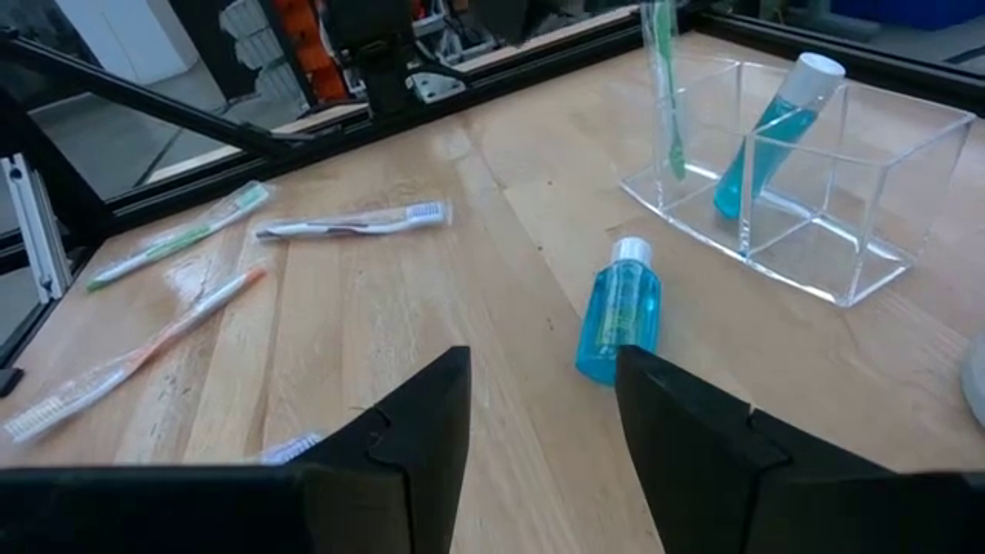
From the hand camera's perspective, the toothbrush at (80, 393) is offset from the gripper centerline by 13.1 centimetres down.
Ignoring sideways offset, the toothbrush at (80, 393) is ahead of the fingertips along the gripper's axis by 18.4 centimetres.
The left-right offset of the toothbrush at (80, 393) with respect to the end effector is 28.7 centimetres left.
